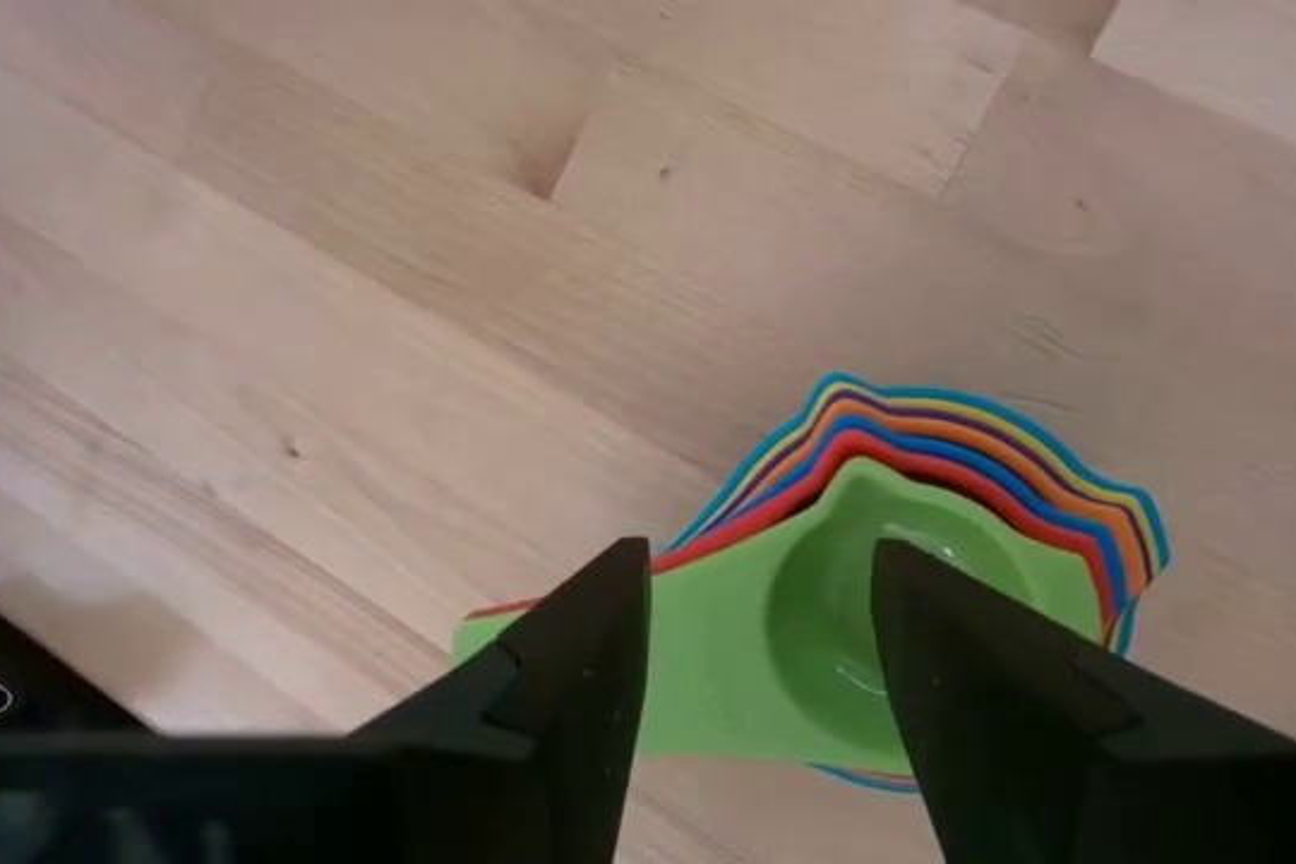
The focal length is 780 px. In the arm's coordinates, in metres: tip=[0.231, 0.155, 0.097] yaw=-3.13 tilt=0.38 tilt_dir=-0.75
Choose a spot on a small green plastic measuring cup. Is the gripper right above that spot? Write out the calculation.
Small green plastic measuring cup: at (764, 687)
Going straight down, the gripper lands at: (812, 511)
Offset right in the image ~ -0.008 m
Offset up in the image ~ -0.034 m
Image right, in the arm's axes = (cos(yaw), sin(yaw)) = (cos(-3.13), sin(-3.13)) = (-1.000, -0.012)
Image up, in the arm's axes = (-sin(yaw), cos(yaw)) = (0.012, -1.000)
Move = offset right * image right + offset up * image up = -0.008 * (-1.000, -0.012) + (-0.034) * (0.012, -1.000) = (0.008, 0.034) m
New position = tip + move = (0.231, 0.155) + (0.008, 0.034) = (0.239, 0.189) m
Distance to move = sqrt(0.008**2 + 0.034**2) = 0.035 m
Lined up (within 0.02 m)? 0.035 >= 0.02, so no
